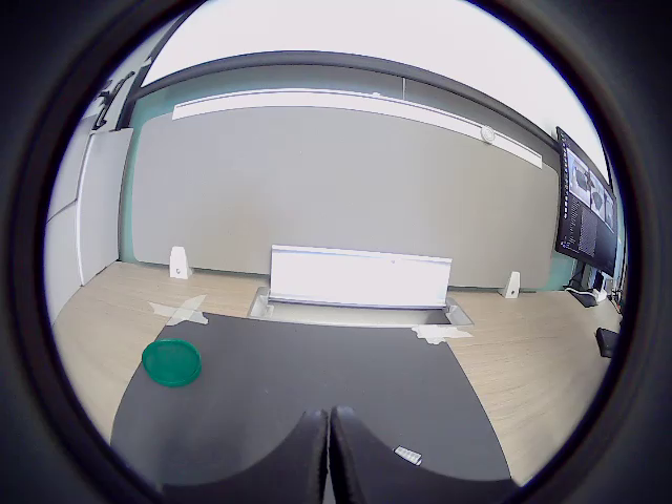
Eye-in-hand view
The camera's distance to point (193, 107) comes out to 14 inches.
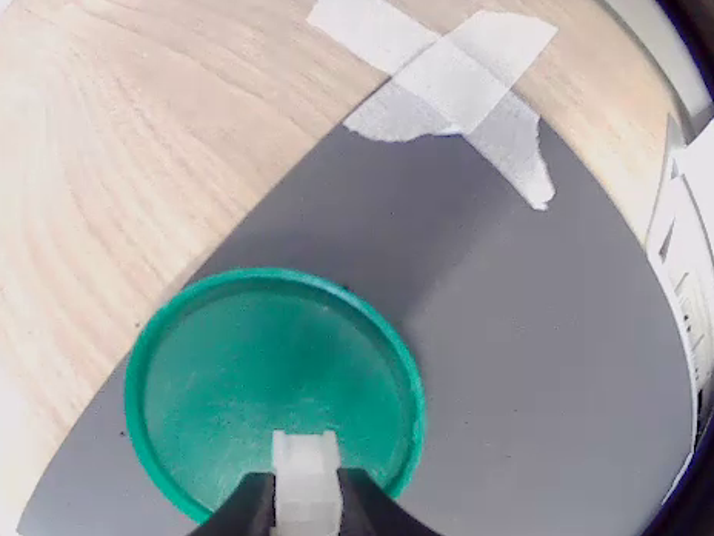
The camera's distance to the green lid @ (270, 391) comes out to 4 inches.
